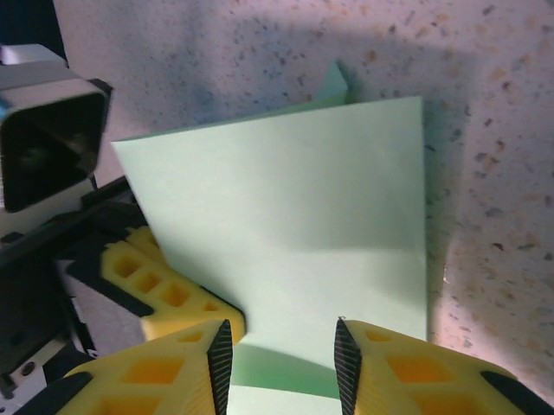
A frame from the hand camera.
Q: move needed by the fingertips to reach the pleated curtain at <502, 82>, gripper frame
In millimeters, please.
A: Not visible.
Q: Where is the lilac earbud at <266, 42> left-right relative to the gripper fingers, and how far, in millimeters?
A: Not found.
